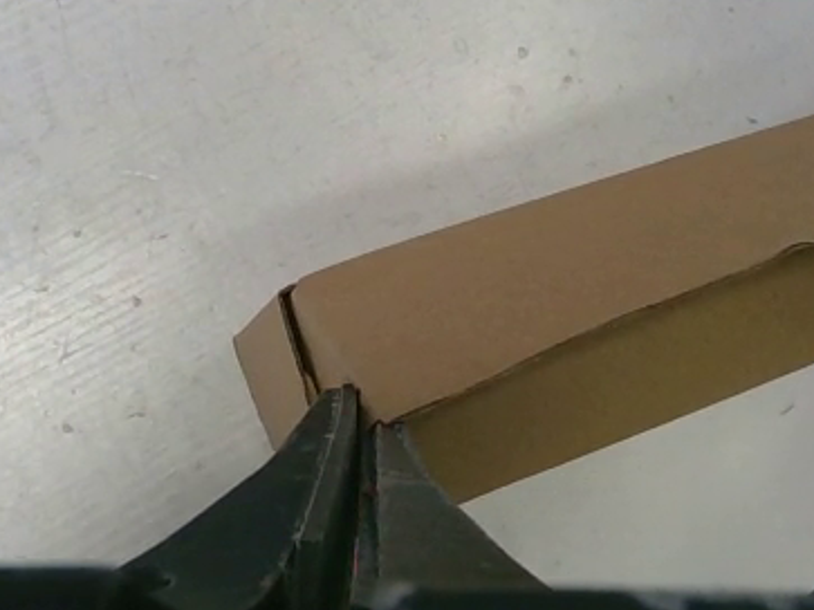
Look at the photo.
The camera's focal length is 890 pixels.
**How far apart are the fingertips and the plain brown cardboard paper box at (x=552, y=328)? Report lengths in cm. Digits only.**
3.7

